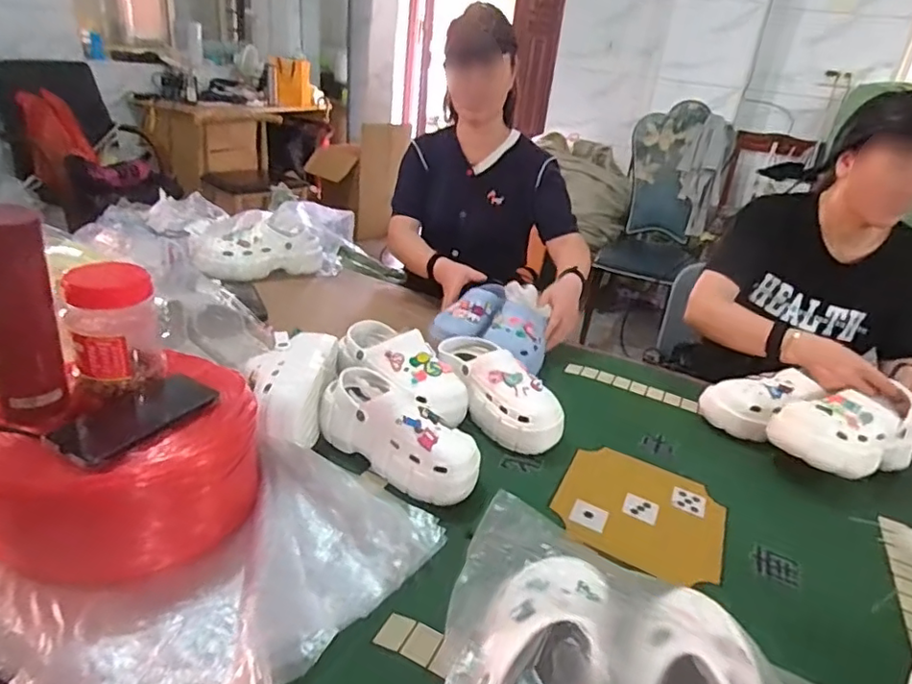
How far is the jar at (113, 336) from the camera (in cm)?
64.7
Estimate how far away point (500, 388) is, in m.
0.87
